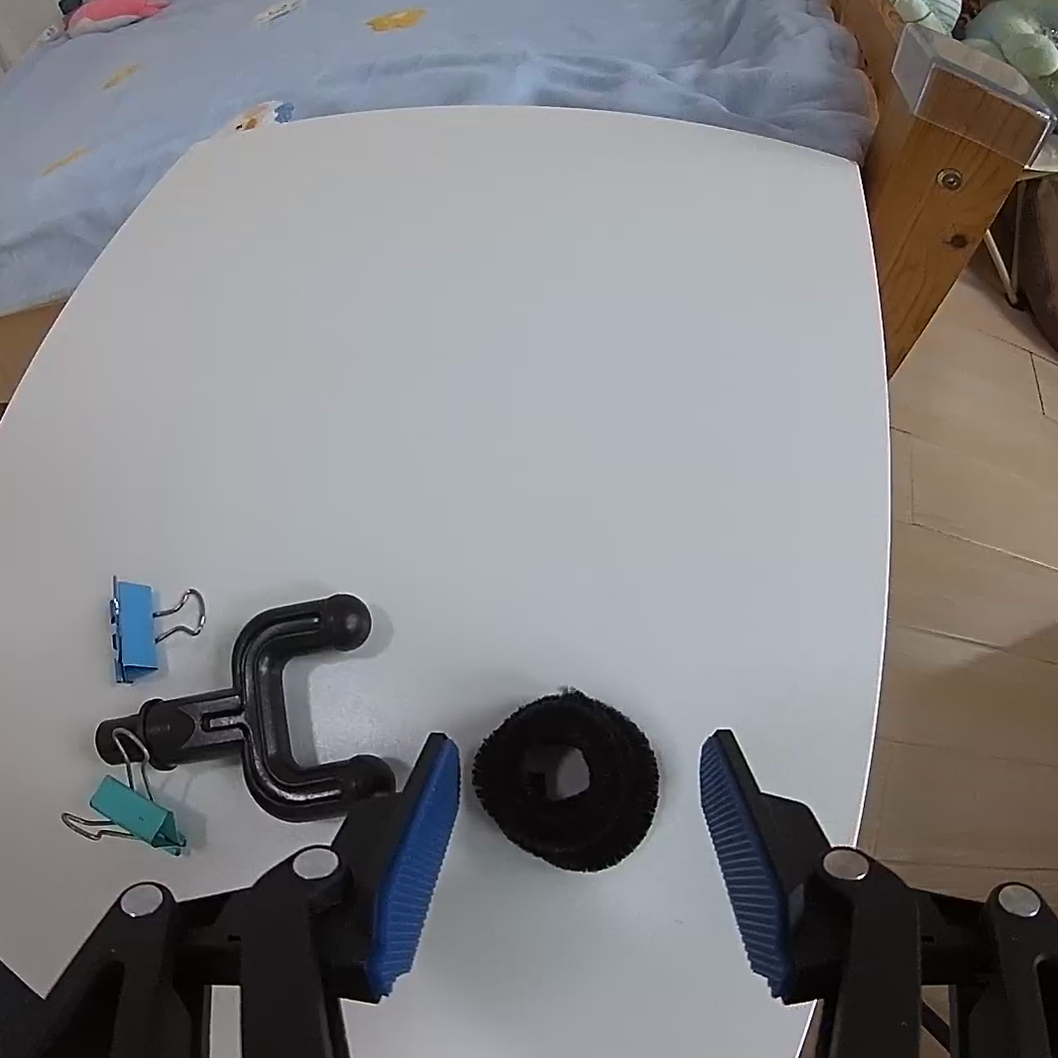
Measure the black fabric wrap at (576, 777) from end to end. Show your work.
Real size: about 3.4 cm
Edge pixels: (511, 839), (633, 724)
Size in pixels = sqrt((633 - 511)^2 + (839 - 724)^2) = 168 px
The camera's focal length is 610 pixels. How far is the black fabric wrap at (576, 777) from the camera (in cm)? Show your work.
Distance = focal length * real size / size in pixels = 610 * 3.4 / 168 = 12.3 cm
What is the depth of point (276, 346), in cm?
16.6
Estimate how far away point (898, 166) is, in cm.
19.7
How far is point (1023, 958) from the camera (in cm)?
5.1
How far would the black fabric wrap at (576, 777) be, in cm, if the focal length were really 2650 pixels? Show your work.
Distance = focal length * real size / size in pixels = 2650 * 3.4 / 168 = 53.6 cm
